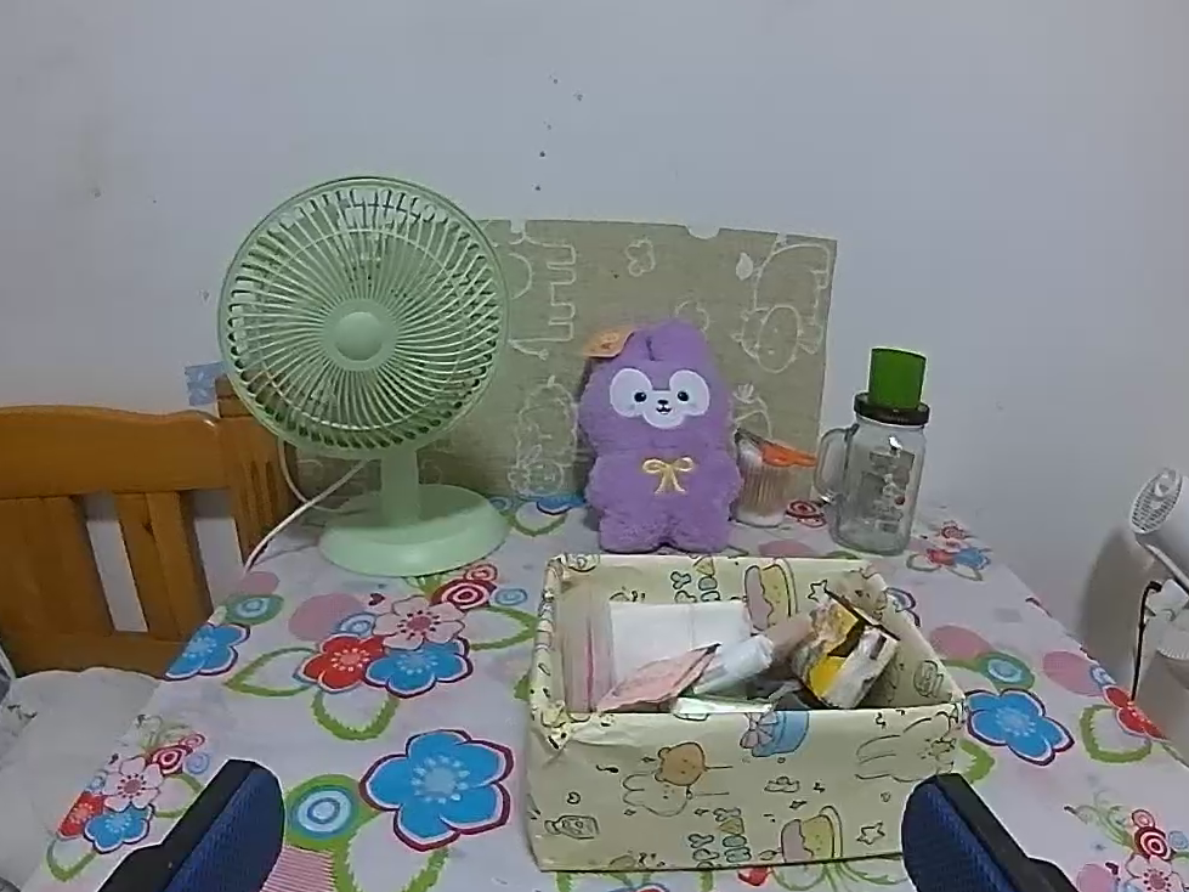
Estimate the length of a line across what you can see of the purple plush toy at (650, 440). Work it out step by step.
Real span ≈ 13.4 cm
Endpoints: (589, 446), (733, 433)
Apparent span = √((733 - 589)² + (446 - 433)²) = 145 px
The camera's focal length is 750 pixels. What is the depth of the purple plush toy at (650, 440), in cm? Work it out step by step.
Depth = focal length · real span / apparent span = 750 · 13.4 / 145 = 69.3 cm
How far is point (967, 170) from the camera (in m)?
0.654
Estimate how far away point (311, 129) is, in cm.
62.1
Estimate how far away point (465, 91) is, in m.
0.618
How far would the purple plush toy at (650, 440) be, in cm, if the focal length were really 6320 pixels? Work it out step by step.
Depth = focal length · real span / apparent span = 6320 · 13.4 / 145 = 584.1 cm
